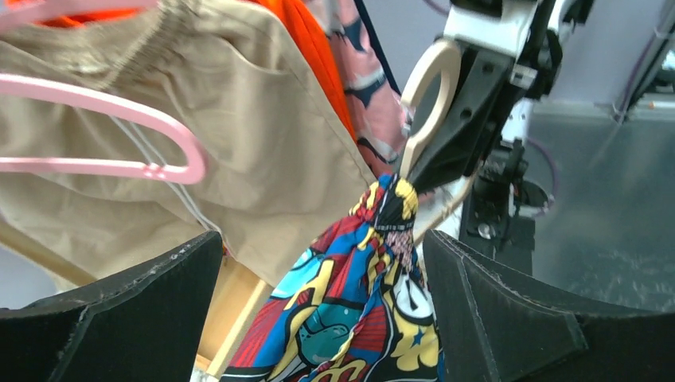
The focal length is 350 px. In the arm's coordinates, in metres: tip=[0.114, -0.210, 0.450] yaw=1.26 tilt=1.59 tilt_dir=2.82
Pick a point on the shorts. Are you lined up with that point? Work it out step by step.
Shorts: pixel (358, 310)
Where the gripper would land if lowered vertically: (350, 310)
Error right in the image ≈ 0.004 m
Error up in the image ≈ 0.002 m
Image right, in the arm's axes = (cos(yaw), sin(yaw)) = (cos(1.26), sin(1.26)) = (0.306, 0.952)
Image up, in the arm's axes = (-sin(yaw), cos(yaw)) = (-0.952, 0.306)
Move = error right × image right + error up × image up = 0.004 × (0.306, 0.952) + 0.002 × (-0.952, 0.306) = (-0.001, 0.004) m
Target = tip + move = (0.114, -0.210) + (-0.001, 0.004) = (0.113, -0.206) m
Length of the move = √((-0.001)² + 0.004²) = 0.004 m
Lined up (within 0.02 m)? 0.004 < 0.02, so yes
